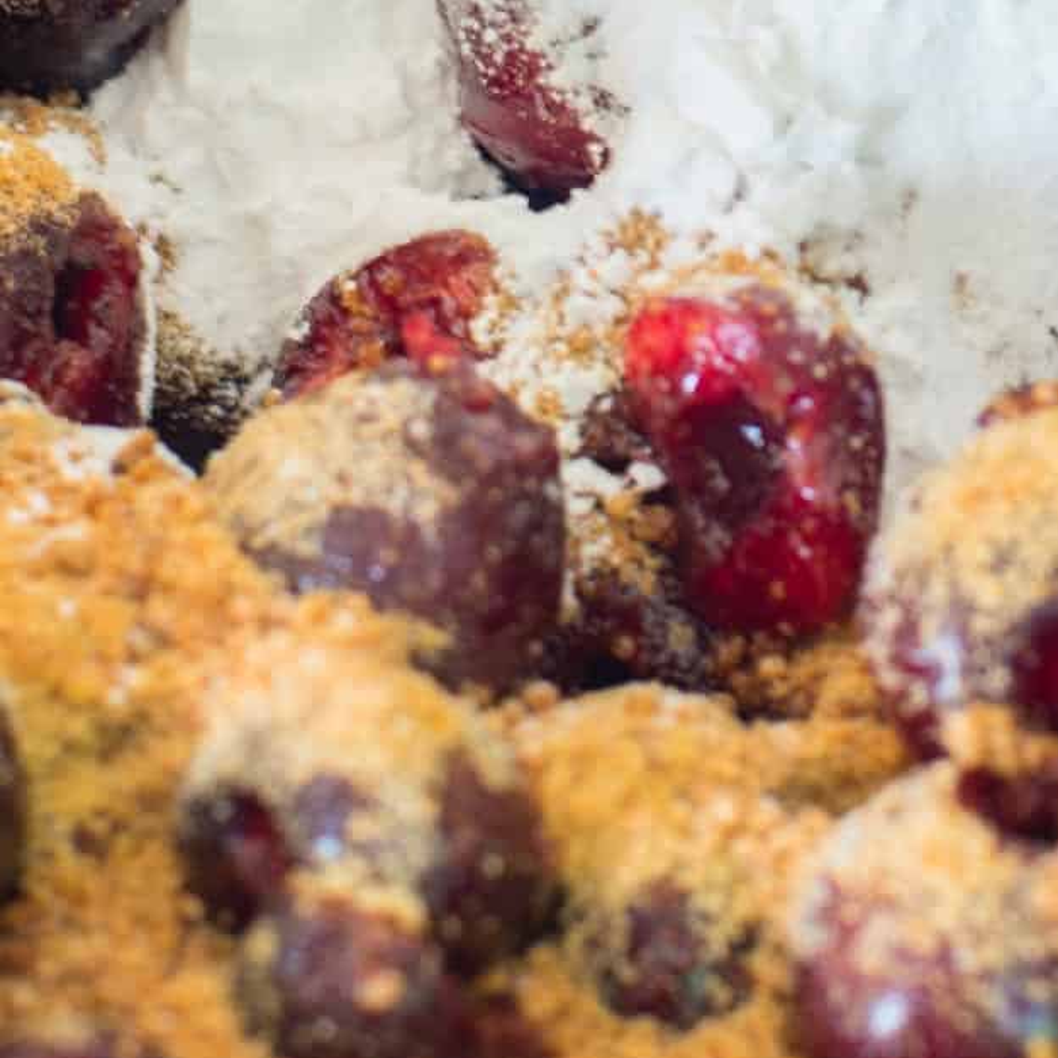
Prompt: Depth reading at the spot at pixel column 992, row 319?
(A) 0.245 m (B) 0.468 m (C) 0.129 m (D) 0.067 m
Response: A

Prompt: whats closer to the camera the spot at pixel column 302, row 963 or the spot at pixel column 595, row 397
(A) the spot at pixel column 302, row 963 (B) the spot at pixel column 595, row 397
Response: A

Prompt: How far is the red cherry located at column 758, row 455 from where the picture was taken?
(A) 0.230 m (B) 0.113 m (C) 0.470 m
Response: A

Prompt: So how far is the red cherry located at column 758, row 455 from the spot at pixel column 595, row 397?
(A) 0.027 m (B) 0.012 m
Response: B

